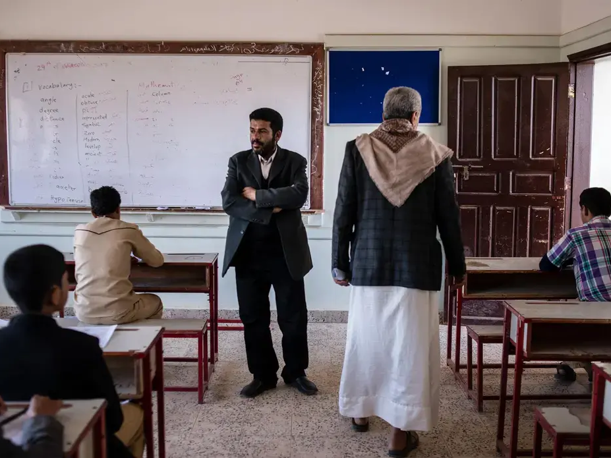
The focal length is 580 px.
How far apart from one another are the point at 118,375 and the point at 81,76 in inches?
123

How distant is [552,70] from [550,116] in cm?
33

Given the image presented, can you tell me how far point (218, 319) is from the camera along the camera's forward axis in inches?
170

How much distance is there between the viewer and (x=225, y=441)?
2626 millimetres

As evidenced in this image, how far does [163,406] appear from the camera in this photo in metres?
2.33

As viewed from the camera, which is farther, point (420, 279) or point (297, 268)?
point (297, 268)

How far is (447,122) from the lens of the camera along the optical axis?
176 inches

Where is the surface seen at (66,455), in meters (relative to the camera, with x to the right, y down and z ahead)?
(-0.49, 0.46, 1.19)

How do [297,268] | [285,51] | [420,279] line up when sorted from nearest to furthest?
1. [420,279]
2. [297,268]
3. [285,51]

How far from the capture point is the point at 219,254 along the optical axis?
4522 millimetres

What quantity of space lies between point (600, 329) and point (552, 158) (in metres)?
2.15

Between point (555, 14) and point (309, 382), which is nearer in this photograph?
point (309, 382)

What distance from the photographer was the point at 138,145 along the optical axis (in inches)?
176

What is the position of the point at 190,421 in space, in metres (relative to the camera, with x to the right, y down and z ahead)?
(-0.56, 0.95, 2.85)

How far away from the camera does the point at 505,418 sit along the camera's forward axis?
2948 mm

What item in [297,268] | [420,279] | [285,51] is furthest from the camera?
[285,51]

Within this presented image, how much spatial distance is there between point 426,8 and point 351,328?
116 inches

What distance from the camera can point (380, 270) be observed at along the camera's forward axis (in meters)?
2.37

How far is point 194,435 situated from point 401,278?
1231mm

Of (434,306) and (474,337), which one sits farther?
(474,337)

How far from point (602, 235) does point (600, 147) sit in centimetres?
314

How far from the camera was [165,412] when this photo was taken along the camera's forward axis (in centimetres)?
296

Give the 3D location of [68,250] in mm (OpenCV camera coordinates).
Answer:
(-1871, 167, 4574)
